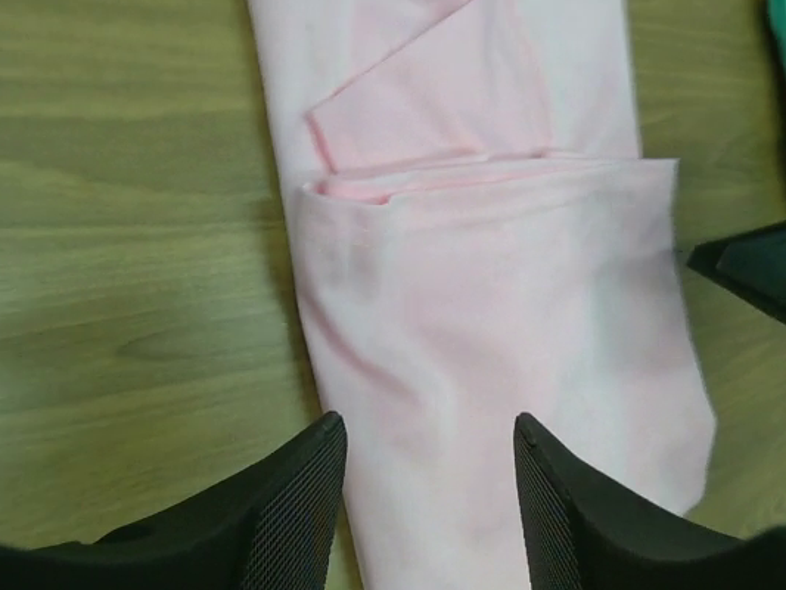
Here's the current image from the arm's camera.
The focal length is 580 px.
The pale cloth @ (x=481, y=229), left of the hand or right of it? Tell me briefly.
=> From what I can see, right.
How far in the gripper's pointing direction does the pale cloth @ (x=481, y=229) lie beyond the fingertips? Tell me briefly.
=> Around 15.3 cm forward.
